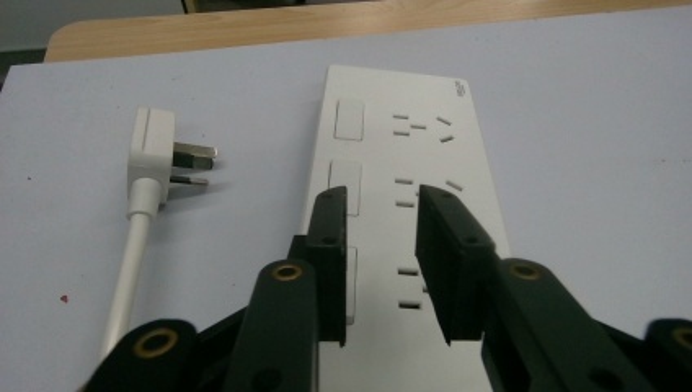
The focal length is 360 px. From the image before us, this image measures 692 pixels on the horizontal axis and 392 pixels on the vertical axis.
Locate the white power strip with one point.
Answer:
(408, 213)

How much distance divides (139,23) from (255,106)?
0.172m

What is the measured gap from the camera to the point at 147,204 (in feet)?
0.476

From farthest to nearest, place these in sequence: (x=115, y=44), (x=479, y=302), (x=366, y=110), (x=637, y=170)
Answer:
(x=115, y=44), (x=637, y=170), (x=366, y=110), (x=479, y=302)

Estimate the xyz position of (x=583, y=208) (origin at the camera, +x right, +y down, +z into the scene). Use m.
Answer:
(0.130, 0.007, 0.193)

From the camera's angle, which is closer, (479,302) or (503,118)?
(479,302)

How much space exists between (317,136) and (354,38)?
140 mm

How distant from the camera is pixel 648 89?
0.886ft

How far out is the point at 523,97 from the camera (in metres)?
0.250

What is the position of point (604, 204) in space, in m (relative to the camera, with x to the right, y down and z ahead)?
(0.144, 0.005, 0.196)

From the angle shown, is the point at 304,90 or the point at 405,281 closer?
the point at 405,281

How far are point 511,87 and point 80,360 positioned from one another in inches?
11.31

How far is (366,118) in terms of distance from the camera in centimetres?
18.5

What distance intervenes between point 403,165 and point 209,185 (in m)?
0.098

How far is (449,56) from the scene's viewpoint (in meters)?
0.273

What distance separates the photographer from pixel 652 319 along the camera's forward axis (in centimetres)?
15.7

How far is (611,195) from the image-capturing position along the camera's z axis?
0.200m

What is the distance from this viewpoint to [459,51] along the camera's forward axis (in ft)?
0.915
